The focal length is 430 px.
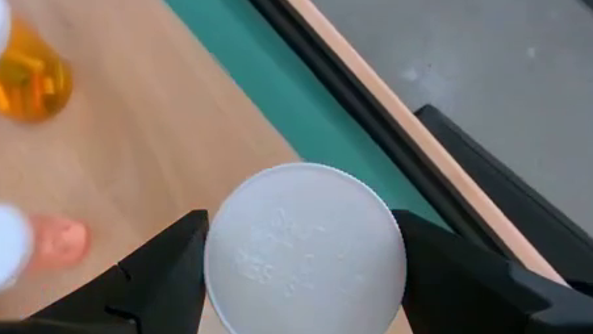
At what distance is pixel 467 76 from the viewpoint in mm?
1257

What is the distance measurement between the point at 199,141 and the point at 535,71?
133.1 cm

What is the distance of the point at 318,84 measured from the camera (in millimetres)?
362

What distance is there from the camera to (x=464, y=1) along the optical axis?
129.3 cm

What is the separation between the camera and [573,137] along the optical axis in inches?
49.43

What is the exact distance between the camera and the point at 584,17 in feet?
4.312

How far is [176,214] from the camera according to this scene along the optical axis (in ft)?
0.635

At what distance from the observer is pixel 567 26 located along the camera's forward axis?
4.282 feet

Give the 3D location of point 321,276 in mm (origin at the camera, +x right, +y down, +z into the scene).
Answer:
(6, 25, 99)

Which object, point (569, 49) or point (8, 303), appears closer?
point (8, 303)

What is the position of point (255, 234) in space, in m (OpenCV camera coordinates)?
(-0.010, 0.016, 0.100)

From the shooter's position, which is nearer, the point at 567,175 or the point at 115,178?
the point at 115,178

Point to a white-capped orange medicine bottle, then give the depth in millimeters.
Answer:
(304, 263), 99 millimeters

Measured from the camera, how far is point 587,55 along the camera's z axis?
129.6 centimetres

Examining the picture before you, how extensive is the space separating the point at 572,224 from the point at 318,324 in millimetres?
752

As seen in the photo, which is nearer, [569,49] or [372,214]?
[372,214]

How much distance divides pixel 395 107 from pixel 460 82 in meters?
0.998

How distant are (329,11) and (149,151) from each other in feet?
3.800
